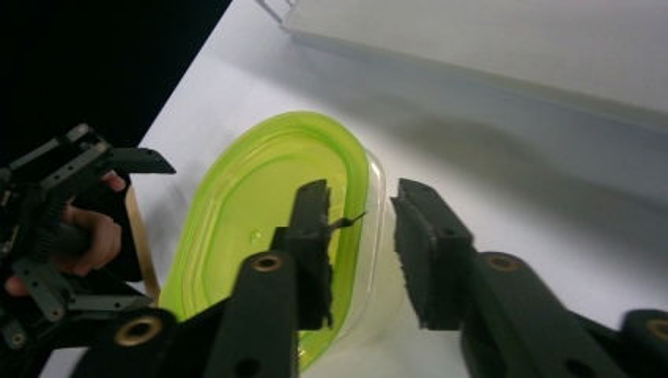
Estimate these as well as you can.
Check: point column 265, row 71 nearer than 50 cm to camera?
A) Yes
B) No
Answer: A) Yes
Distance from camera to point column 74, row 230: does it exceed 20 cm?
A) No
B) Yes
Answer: B) Yes
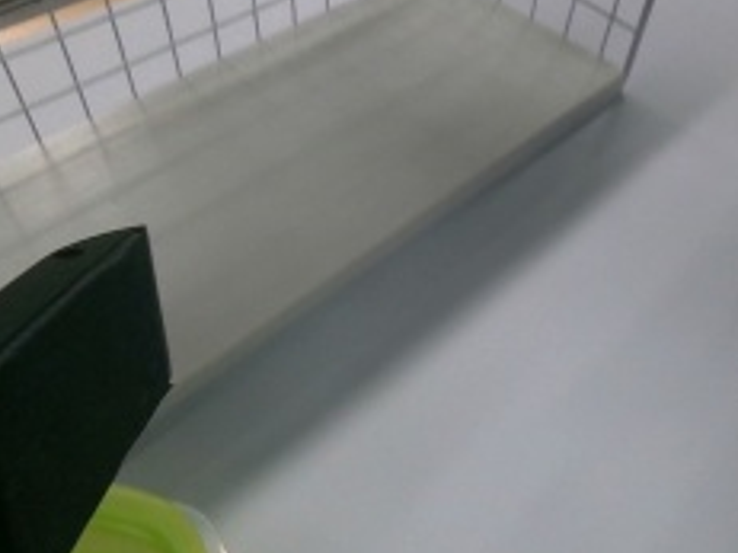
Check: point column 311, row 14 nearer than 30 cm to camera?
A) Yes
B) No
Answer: B) No
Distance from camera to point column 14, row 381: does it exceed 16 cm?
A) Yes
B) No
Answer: B) No
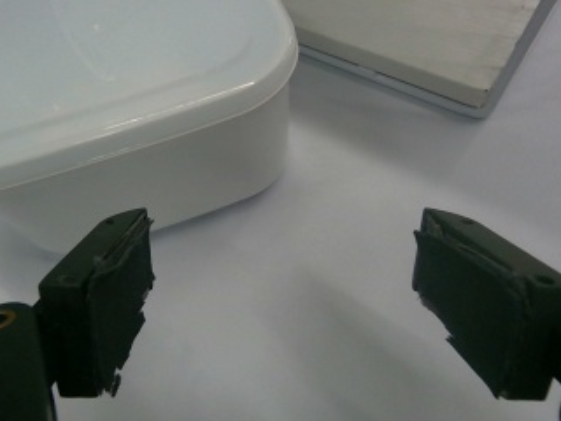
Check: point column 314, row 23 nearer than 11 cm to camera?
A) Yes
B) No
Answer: B) No
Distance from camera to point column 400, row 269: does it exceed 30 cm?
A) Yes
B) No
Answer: B) No
